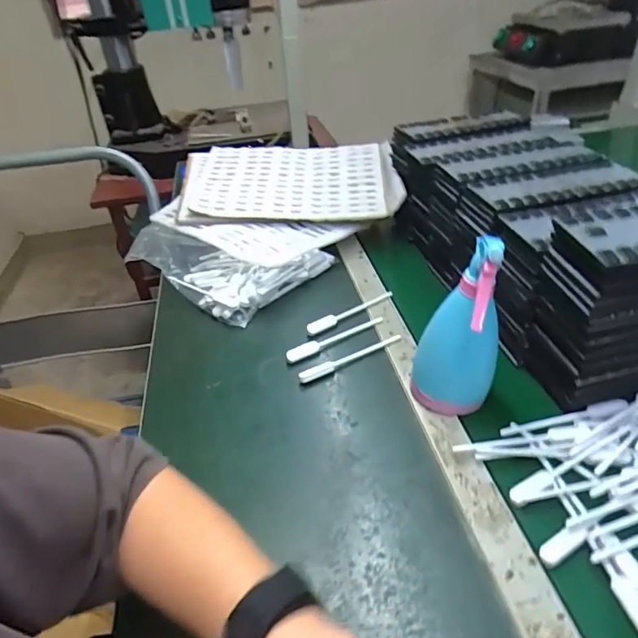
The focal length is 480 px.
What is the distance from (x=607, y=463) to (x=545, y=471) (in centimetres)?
5.7

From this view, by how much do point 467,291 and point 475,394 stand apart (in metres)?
0.107

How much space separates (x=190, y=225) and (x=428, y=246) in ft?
1.237

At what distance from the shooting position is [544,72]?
6.387 feet

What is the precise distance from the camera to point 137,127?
4.335ft

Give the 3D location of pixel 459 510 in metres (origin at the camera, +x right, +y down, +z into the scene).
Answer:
(0.125, 0.170, 0.426)

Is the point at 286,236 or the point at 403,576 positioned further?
the point at 286,236

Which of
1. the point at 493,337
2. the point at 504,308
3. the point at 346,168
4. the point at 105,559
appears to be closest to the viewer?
the point at 105,559

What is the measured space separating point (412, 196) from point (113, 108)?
951 millimetres

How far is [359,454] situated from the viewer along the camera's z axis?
0.484 metres

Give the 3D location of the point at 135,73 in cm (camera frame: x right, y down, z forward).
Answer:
(-50.2, -67.2, 131.1)

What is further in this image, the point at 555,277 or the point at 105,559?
the point at 555,277

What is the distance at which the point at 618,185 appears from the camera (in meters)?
0.565

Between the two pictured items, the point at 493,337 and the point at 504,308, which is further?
the point at 504,308

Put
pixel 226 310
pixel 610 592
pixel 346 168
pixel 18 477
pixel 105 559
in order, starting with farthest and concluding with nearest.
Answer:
pixel 346 168, pixel 226 310, pixel 610 592, pixel 105 559, pixel 18 477

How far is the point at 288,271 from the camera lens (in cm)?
71.3

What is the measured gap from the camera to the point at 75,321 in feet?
3.748

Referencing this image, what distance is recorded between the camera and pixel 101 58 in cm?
123.6

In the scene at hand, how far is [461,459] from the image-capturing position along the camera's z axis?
1.515ft

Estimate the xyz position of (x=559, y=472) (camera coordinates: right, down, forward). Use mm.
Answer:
(220, 141, 442)

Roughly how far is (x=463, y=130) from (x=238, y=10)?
2.888 feet

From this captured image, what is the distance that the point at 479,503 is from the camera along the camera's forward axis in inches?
16.86

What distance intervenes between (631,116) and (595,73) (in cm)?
82.1
